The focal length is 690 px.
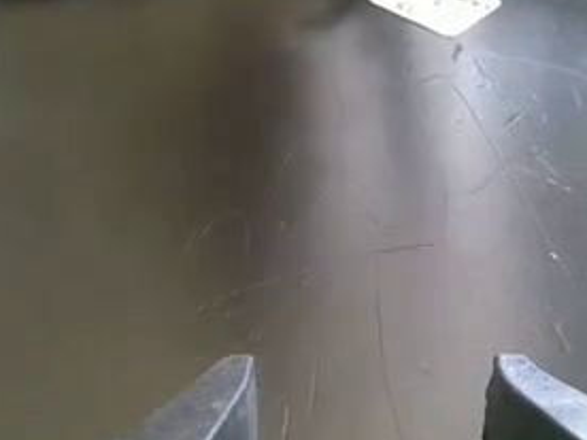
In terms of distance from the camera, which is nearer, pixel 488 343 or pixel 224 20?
pixel 488 343

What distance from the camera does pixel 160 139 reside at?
0.857 feet

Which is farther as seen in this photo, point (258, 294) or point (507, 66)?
point (507, 66)

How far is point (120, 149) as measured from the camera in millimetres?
260

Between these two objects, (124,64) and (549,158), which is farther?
(124,64)

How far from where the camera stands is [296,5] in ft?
1.048

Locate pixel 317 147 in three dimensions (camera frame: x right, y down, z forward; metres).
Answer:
(0.009, -0.025, 0.247)

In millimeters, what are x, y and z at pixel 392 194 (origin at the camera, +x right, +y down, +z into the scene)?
(32, -8, 226)

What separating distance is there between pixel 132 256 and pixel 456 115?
12.4cm

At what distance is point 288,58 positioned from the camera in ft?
0.950

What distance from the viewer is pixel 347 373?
18.1cm

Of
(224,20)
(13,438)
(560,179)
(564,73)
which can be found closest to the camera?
(13,438)

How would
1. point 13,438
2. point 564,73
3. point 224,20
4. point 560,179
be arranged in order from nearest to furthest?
point 13,438, point 560,179, point 564,73, point 224,20

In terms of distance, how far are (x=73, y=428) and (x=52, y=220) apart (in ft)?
0.272

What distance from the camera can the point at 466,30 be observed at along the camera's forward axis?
0.289 meters

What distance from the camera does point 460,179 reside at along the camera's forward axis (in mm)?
228

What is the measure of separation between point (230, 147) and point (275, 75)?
0.046 meters

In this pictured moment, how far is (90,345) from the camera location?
0.197 m

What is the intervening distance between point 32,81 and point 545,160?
21.0 centimetres

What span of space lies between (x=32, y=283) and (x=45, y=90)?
0.108 meters

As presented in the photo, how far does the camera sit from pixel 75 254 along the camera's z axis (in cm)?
22.4

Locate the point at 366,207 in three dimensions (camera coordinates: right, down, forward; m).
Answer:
(0.024, -0.004, 0.224)

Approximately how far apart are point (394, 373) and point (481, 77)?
135mm
